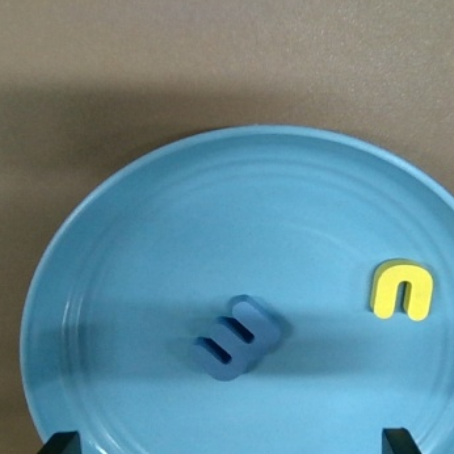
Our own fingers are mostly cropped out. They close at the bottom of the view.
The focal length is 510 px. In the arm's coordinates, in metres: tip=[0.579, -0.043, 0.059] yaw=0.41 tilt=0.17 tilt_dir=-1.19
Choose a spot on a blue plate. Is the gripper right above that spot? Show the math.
Blue plate: at (106, 263)
Spot straight below the gripper: (240, 356)
Error right in the picture ≈ -0.053 m
Error up in the picture ≈ 0.042 m
Picture right, in the arm's axes = (cos(yaw), sin(yaw)) = (cos(0.41), sin(0.41)) = (0.917, 0.399)
Picture up, in the arm's axes = (-sin(yaw), cos(yaw)) = (-0.399, 0.917)
Move = error right * picture right + error up * picture up = -0.053 * (0.917, 0.399) + 0.042 * (-0.399, 0.917) = (-0.065, 0.017) m
New position = tip + move = (0.579, -0.043) + (-0.065, 0.017) = (0.514, -0.026) m
Distance to move = sqrt((-0.065)^2 + 0.017^2) = 0.067 m
Lined up (within 0.02 m)? 0.067 >= 0.02, so no
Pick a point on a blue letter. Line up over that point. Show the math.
Blue letter: at (239, 335)
Spot straight below the gripper: (240, 356)
Error right in the picture ≈ 0.000 m
Error up in the picture ≈ 0.009 m
Picture right, in the arm's axes = (cos(yaw), sin(yaw)) = (cos(0.41), sin(0.41)) = (0.917, 0.399)
Picture up, in the arm's axes = (-sin(yaw), cos(yaw)) = (-0.399, 0.917)
Move = error right * picture right + error up * picture up = 0.000 * (0.917, 0.399) + 0.009 * (-0.399, 0.917) = (-0.004, 0.008) m
New position = tip + move = (0.579, -0.043) + (-0.004, 0.008) = (0.575, -0.035) m
Distance to move = sqrt((-0.004)^2 + 0.008^2) = 0.009 m
Lined up to begin with (within 0.02 m)? 0.009 < 0.02, so yes
